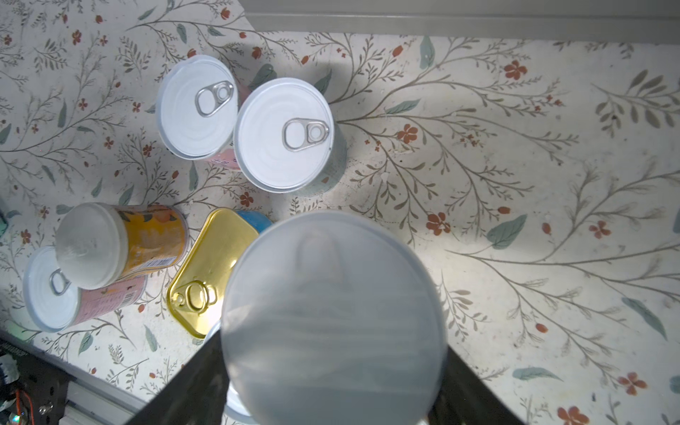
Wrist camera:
How far forward must the end effector still travel before its fingertips come level with the orange tin near (121, 246)? A rough figure will do. Reply in plain English.

9 cm forward.

Tell me the sideways offset of the orange tin near (121, 246) relative to the end effector. A rough figure will do. Reply in plain English.

Roughly 16 cm left for the orange tin near (121, 246).

